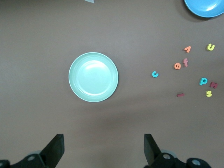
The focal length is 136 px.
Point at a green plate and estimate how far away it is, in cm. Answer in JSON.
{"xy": [93, 76], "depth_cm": 55.4}
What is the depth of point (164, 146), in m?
0.59
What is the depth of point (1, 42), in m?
0.55
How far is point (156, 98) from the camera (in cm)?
56.6
